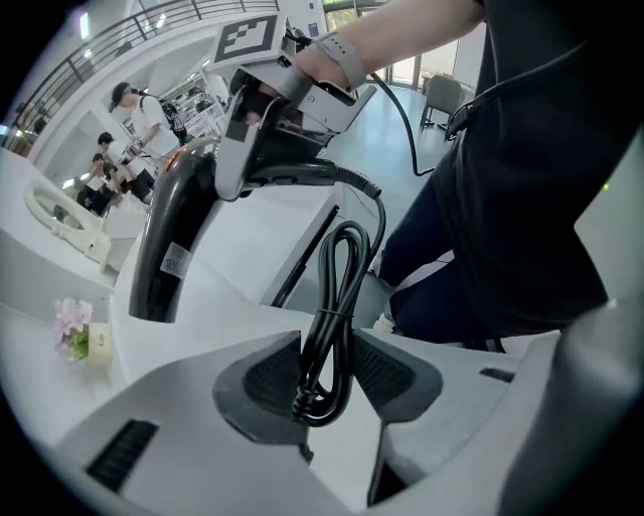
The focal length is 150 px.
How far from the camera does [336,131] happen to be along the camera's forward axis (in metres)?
0.113

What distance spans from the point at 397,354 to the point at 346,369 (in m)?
0.052

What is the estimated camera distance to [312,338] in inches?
4.17

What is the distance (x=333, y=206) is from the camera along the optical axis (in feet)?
1.030

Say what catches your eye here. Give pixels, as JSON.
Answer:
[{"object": "looped cord", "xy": [340, 292]}, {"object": "small white sticker", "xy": [175, 260]}, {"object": "glossy black hair dryer", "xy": [166, 237]}]

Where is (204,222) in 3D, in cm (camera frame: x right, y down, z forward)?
(-12.1, -3.5, 13.1)

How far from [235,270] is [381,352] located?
376mm

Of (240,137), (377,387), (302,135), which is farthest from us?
(302,135)

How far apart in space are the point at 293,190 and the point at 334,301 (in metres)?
0.404

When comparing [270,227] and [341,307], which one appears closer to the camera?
[341,307]

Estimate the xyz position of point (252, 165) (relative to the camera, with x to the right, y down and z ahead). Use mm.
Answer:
(-68, -86, 125)

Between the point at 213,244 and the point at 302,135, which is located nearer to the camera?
the point at 302,135

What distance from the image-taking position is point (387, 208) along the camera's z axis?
1283 millimetres

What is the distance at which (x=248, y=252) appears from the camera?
37.0 cm

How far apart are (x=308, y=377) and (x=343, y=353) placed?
0.034 metres

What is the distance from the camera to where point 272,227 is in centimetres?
39.1

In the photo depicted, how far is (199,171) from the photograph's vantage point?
107 mm

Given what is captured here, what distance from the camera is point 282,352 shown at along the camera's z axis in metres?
0.081
